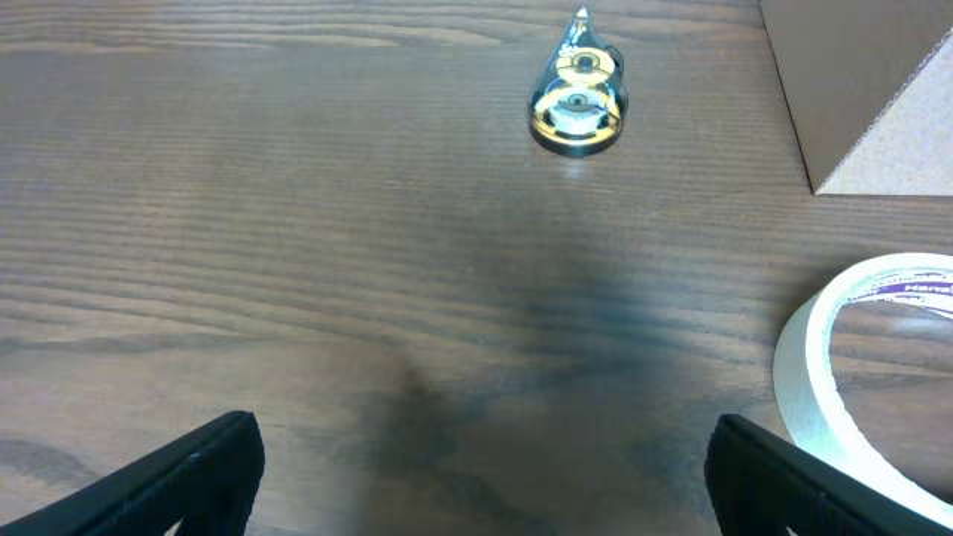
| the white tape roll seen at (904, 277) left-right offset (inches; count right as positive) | 6 |
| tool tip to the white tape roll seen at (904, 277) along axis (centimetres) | 8 |
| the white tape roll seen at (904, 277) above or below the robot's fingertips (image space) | above |
